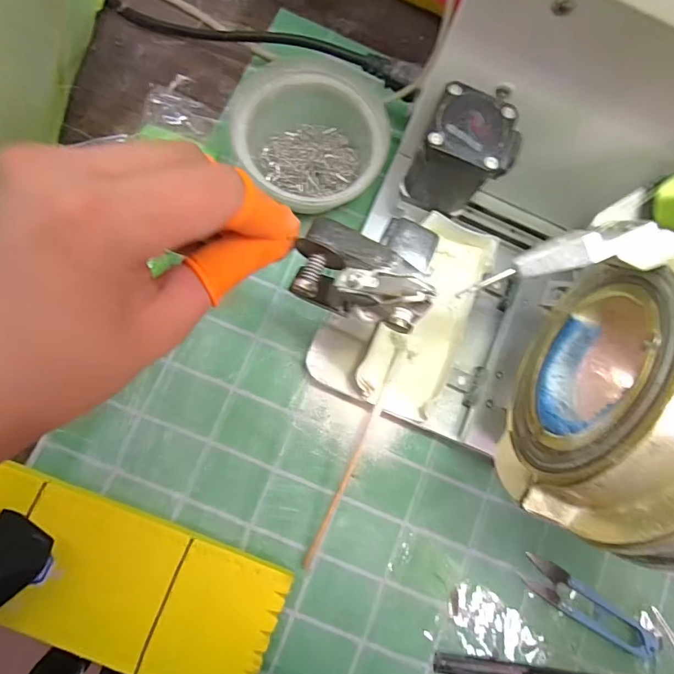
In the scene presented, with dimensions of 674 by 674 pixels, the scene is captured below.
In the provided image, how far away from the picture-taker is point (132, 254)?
0.437 feet

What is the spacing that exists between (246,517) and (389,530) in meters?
0.096

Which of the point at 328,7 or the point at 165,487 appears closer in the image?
the point at 165,487

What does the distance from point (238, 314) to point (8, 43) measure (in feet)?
0.659

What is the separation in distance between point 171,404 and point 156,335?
0.143m

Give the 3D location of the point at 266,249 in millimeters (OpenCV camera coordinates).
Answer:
(-30, -37, 185)

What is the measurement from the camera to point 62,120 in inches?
11.84

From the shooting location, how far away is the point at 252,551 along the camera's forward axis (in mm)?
283

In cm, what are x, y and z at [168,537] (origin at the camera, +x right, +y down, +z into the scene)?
(-10.4, 12.4, 27.0)

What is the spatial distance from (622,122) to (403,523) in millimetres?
270

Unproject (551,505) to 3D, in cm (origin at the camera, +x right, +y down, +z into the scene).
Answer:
(8.4, 6.6, 17.0)

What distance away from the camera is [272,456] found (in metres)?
0.293

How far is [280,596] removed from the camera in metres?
0.269

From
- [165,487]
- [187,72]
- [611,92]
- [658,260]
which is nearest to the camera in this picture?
[658,260]

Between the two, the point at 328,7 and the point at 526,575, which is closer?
the point at 526,575

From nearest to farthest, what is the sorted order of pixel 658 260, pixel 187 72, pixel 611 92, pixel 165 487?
pixel 658 260
pixel 611 92
pixel 165 487
pixel 187 72

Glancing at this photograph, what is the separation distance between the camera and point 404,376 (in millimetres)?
290

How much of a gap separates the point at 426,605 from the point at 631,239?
0.259 meters

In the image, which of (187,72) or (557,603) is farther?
(187,72)

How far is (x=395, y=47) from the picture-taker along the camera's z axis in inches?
13.59

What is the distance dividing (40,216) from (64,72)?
0.250 m

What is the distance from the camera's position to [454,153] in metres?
0.220

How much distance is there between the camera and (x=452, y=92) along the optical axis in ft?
0.740
